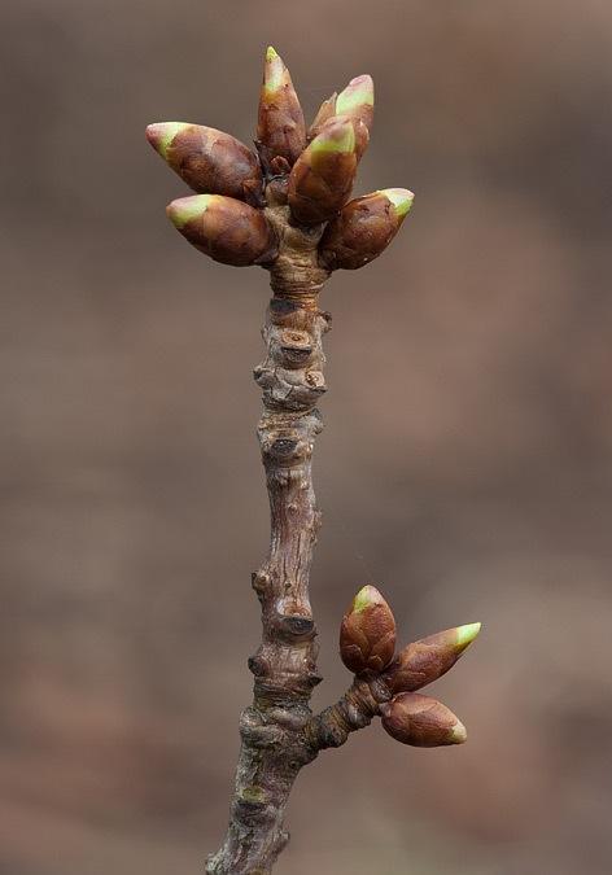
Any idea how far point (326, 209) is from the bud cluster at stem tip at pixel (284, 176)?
7 mm

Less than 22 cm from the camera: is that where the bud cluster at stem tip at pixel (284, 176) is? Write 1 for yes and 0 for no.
1

